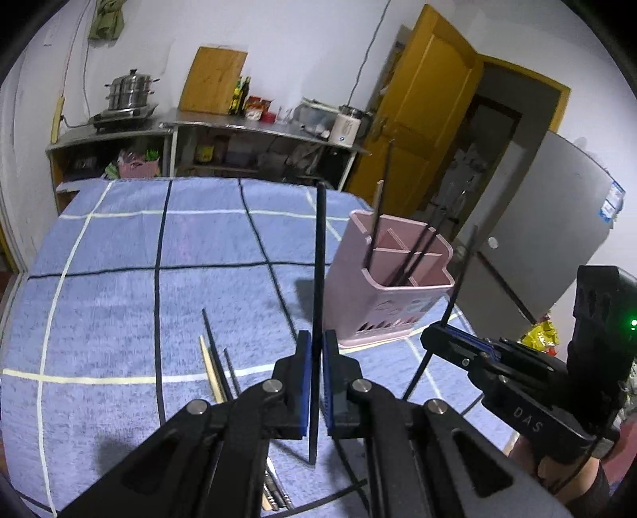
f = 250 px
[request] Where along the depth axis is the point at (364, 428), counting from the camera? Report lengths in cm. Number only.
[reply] 6.4
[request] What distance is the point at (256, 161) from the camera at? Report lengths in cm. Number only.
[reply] 126.6
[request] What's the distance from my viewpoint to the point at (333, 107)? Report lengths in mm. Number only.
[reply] 1120
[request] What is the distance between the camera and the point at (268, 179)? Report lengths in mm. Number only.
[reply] 1269
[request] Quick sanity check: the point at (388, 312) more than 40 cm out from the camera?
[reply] no
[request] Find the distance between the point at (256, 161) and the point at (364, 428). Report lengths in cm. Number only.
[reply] 142.3
